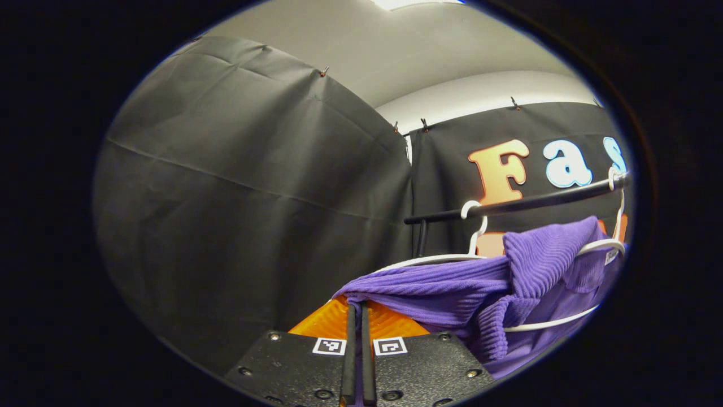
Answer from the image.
(1) Depth reading at pixel (309, 194)?
Solution: Around 48.3 centimeters.
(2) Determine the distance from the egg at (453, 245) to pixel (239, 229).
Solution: The camera can't see the egg from here.
(3) What's the 3D distance pixel (237, 278) to the purple shirt at (451, 288)?
Solution: Estimated: 41.7 centimeters.
